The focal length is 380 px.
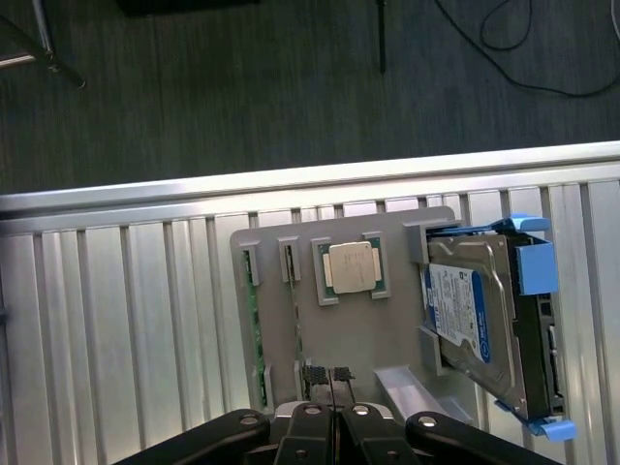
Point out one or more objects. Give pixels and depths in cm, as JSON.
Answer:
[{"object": "ram", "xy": [255, 329], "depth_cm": 32.8}, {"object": "square silver processor chip", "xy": [353, 267], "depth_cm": 33.5}, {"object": "hard drive", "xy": [464, 319], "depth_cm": 26.4}, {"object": "slatted metal table", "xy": [125, 319], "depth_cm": 34.8}, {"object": "gray holder", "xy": [387, 333], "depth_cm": 34.9}]

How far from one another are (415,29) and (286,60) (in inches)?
16.99

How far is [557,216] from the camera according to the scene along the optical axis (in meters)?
0.36

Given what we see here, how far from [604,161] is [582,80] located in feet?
3.80

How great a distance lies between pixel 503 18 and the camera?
124.2 cm

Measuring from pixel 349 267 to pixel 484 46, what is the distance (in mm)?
1234

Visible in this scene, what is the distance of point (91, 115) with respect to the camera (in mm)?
1171

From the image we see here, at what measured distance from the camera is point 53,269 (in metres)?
0.35

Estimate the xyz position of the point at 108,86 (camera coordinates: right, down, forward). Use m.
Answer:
(-0.626, -0.468, 1.175)

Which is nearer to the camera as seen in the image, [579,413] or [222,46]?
[579,413]

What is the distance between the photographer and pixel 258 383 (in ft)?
1.07

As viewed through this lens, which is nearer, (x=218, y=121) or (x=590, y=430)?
(x=590, y=430)

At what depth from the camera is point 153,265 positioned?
35.0 cm

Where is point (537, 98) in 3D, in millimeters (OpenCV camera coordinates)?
(748, -455, 1238)

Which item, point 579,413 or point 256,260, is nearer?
point 256,260

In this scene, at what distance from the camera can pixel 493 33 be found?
4.064ft

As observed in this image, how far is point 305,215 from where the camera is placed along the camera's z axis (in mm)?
355

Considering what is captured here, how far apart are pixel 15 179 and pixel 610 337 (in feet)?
4.78
